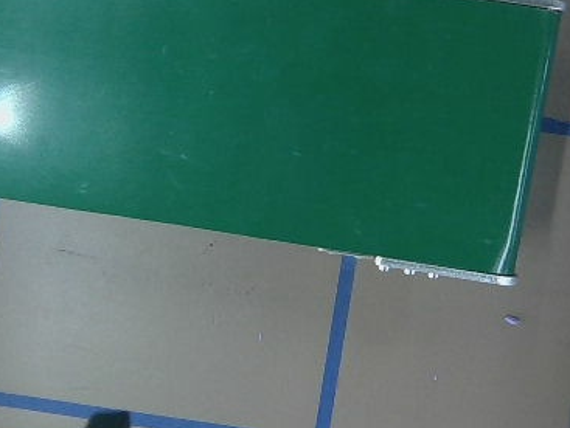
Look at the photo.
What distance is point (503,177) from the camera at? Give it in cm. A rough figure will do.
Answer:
About 39 cm.
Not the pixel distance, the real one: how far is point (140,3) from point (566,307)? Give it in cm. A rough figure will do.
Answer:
About 33 cm.
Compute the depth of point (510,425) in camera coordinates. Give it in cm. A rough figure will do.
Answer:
About 50 cm.
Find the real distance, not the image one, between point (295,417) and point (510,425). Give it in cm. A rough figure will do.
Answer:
About 14 cm.
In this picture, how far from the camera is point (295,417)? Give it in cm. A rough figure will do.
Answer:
About 50 cm.
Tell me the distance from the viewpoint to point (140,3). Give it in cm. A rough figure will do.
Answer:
About 39 cm.
